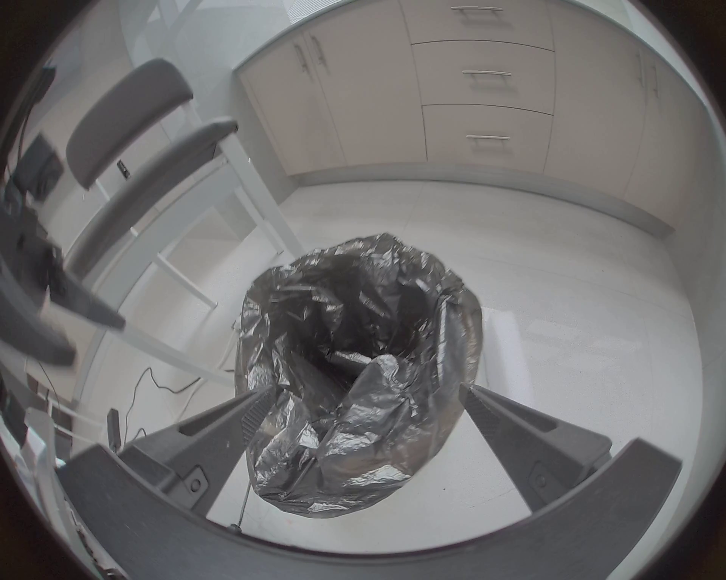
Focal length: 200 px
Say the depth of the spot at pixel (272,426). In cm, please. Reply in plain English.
In camera coordinates, the spot at pixel (272,426) has a depth of 14 cm.

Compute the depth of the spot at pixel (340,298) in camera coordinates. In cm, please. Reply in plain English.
From the viewpoint of this photo, the spot at pixel (340,298) is 24 cm away.

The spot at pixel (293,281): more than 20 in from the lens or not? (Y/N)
N

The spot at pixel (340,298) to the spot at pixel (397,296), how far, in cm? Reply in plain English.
A string stretched from the spot at pixel (340,298) to the spot at pixel (397,296) would measure 8 cm.

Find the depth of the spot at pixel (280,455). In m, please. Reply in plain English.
The z-distance from the camera to the spot at pixel (280,455) is 0.12 m.

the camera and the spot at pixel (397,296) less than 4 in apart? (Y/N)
N

